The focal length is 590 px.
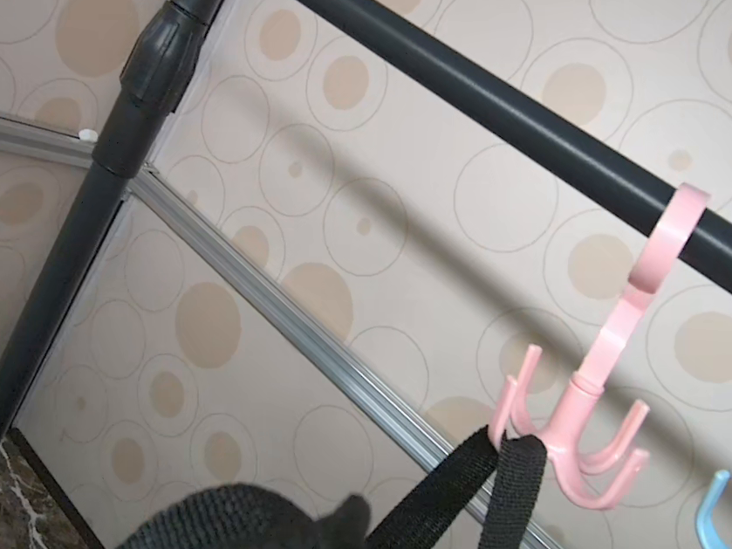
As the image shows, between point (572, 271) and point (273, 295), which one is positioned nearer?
point (572, 271)

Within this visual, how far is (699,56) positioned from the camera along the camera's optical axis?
0.530 m

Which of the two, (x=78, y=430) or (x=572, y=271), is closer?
(x=572, y=271)

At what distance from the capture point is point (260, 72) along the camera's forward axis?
2.336 feet

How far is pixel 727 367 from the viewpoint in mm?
526

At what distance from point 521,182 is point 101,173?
407mm

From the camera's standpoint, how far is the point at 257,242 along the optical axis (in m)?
0.717

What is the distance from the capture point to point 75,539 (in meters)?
0.769

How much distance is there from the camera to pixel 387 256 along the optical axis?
64.9cm

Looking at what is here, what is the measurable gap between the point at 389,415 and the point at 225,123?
0.393 metres

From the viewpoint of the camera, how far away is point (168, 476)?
77.6 cm

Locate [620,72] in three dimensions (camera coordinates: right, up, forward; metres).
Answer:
(0.239, 0.178, 0.555)

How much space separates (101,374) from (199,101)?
1.258 feet

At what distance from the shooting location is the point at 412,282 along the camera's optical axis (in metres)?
0.638

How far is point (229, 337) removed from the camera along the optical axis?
736mm

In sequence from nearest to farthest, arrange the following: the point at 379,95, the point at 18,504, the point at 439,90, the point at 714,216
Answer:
1. the point at 714,216
2. the point at 439,90
3. the point at 379,95
4. the point at 18,504

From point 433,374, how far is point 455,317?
63 mm

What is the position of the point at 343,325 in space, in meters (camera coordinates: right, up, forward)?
(-0.027, -0.055, 0.672)

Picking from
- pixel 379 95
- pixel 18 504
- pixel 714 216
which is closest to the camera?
pixel 714 216

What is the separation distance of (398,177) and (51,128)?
1.331 ft

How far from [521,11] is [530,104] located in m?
0.414

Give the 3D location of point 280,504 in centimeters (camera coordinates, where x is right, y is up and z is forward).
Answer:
(-1.3, -3.3, 9.0)

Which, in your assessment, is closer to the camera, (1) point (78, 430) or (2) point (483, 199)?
(2) point (483, 199)
